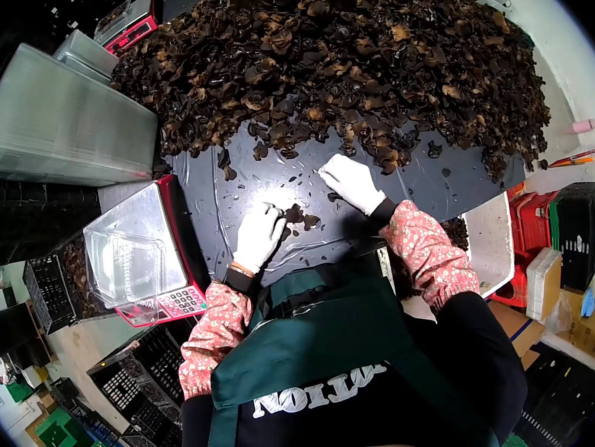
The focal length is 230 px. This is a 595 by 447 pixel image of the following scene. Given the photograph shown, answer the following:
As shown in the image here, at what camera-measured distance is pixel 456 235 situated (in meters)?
0.919

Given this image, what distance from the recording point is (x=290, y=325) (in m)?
0.251

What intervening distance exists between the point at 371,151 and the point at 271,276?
1.179 feet

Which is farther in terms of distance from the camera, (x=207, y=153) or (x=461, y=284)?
(x=207, y=153)

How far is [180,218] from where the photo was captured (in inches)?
18.09

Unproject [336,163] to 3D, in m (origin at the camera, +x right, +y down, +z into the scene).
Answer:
(0.079, -0.122, 0.446)

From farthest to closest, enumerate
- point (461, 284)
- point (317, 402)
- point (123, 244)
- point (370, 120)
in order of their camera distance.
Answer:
point (370, 120) → point (123, 244) → point (461, 284) → point (317, 402)

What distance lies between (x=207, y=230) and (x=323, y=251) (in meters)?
0.269

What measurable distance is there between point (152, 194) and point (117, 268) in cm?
20.2

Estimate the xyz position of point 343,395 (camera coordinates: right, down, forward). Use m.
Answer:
(0.045, 0.162, 0.167)

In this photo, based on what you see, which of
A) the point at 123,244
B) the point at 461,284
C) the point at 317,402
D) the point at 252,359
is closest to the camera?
the point at 317,402

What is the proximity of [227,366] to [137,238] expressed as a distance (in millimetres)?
332

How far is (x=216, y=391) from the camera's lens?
20.5cm

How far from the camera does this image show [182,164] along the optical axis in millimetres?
497

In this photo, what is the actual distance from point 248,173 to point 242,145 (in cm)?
6.8

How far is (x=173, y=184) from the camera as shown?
0.469 metres

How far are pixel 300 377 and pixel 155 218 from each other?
0.388 m

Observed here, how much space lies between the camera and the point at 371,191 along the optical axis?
444mm

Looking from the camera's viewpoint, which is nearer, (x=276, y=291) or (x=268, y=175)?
(x=276, y=291)

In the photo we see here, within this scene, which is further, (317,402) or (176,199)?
(176,199)

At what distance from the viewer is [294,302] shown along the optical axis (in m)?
0.363

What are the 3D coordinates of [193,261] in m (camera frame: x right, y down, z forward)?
(-0.238, 0.085, 0.479)

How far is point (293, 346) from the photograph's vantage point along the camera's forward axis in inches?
8.77
